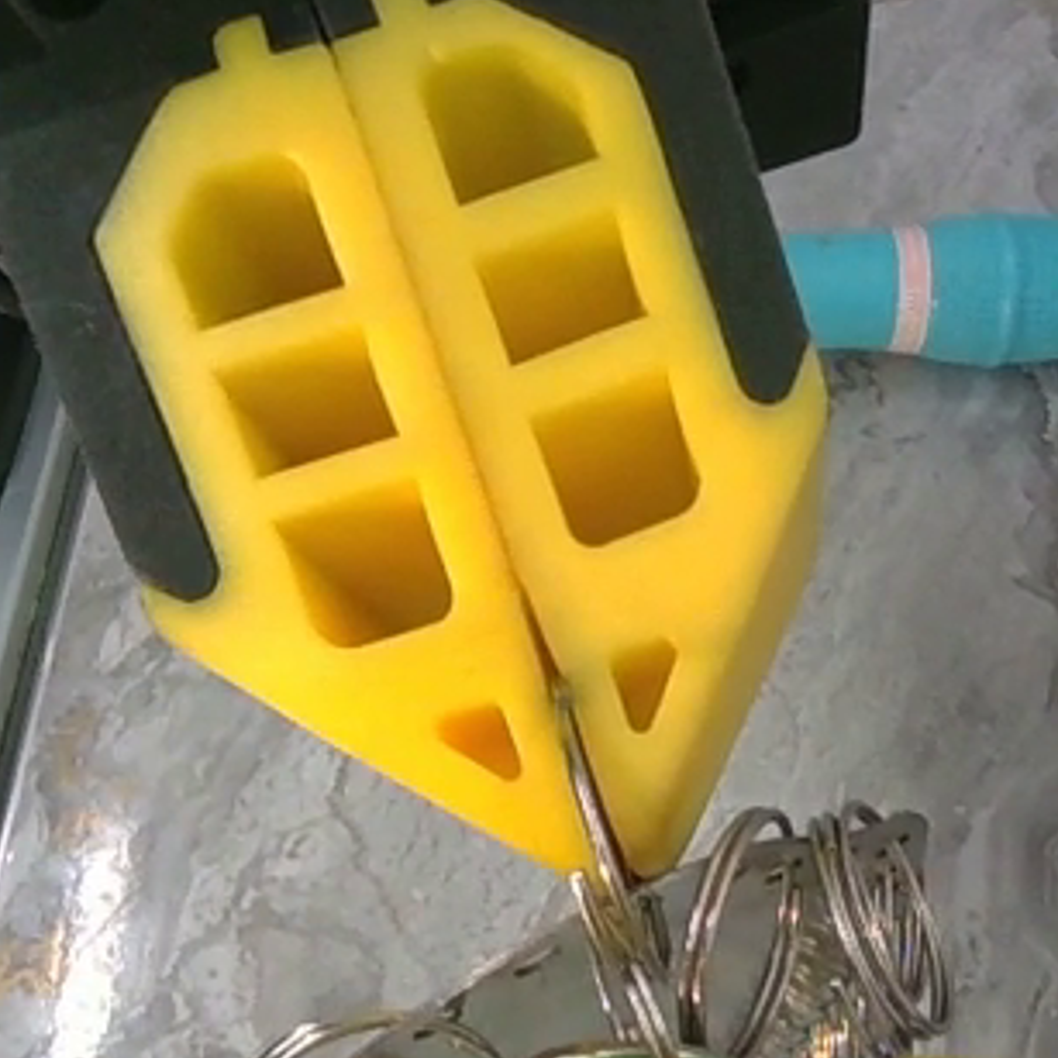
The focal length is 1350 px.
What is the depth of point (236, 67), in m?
0.09
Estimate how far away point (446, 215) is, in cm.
9.2
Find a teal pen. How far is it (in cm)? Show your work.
Location: (945, 294)
Edge pixels: (958, 218), (958, 363)
Apparent span = 363 - 218 = 145 px
True span: about 4.1 cm
Depth = focal length * true span / apparent span = 1350 * 4.1 / 145 = 38.2 cm
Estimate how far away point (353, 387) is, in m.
0.10
